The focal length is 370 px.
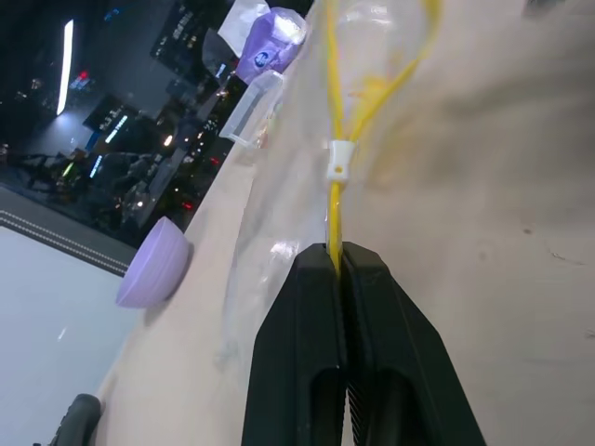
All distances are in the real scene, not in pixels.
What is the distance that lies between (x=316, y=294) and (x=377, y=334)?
14mm

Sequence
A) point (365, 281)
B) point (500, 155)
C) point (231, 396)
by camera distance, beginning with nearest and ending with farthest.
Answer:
point (365, 281) → point (500, 155) → point (231, 396)

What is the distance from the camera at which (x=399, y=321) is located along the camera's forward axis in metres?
0.067

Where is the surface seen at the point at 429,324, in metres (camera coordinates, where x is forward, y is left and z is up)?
(0.068, -0.025, -0.018)

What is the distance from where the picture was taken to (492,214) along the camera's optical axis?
0.141 m

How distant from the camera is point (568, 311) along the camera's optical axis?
0.104m

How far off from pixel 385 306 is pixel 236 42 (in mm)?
594

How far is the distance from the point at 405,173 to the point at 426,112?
40 mm

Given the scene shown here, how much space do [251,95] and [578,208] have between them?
0.445 m

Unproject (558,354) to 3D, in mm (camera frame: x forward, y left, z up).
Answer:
(101, -73, -35)

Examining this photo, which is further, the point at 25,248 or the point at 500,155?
the point at 25,248

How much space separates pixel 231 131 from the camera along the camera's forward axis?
1.663 feet

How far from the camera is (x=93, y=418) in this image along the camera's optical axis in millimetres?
447

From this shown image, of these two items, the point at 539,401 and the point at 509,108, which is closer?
the point at 539,401

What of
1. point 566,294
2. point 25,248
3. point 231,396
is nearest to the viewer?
point 566,294

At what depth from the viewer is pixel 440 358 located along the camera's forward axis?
6.3 centimetres

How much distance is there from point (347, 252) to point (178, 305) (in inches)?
16.08

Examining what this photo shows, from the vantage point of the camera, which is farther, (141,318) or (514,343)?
(141,318)

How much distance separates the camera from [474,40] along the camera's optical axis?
7.99 inches

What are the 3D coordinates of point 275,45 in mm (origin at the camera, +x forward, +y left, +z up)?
(543, 29, 273)

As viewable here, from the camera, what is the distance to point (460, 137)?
0.175 m

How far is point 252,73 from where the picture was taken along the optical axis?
554 mm

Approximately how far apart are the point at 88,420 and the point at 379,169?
0.449 m
